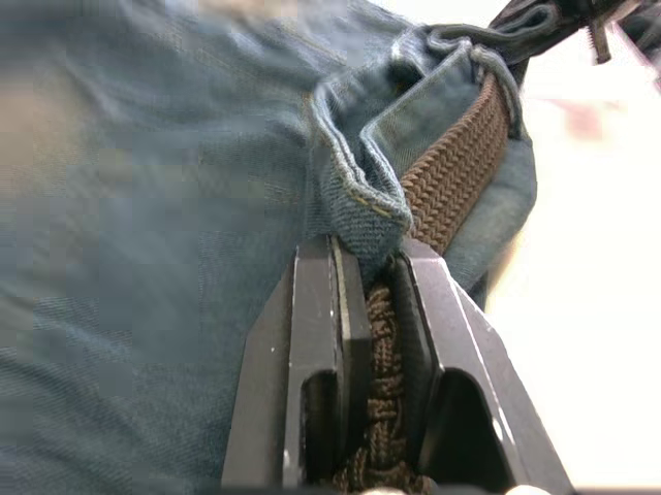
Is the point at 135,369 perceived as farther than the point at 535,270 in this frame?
No

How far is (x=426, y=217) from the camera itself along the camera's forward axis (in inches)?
4.20

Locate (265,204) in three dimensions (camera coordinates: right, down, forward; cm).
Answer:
(-2.8, -1.9, 18.1)

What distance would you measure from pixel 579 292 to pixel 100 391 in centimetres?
20.9

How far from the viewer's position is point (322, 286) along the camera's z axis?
0.07 meters

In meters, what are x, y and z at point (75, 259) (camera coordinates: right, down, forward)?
(-0.091, 0.005, 0.144)

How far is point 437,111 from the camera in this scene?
0.14 meters

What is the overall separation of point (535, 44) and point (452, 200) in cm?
11.4

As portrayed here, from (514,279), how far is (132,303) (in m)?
0.17

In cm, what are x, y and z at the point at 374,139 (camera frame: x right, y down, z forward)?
(1.3, -3.2, 12.0)

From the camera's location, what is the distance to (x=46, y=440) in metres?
0.11

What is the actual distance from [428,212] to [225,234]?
0.09 metres

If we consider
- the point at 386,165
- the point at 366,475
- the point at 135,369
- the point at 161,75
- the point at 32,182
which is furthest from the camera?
the point at 161,75

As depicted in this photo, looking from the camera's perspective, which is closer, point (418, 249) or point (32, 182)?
point (418, 249)

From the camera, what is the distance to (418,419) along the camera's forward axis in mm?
63

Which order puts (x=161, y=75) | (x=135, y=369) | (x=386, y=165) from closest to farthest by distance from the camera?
(x=386, y=165), (x=135, y=369), (x=161, y=75)

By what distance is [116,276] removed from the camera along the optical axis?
5.60 inches

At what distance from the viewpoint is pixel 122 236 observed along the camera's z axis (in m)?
0.15

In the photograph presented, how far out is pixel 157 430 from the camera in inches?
4.36

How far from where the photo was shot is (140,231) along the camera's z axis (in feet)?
0.52

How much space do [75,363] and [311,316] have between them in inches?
3.77

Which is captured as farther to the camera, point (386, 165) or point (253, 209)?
point (253, 209)

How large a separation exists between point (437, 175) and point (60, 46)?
0.752 ft
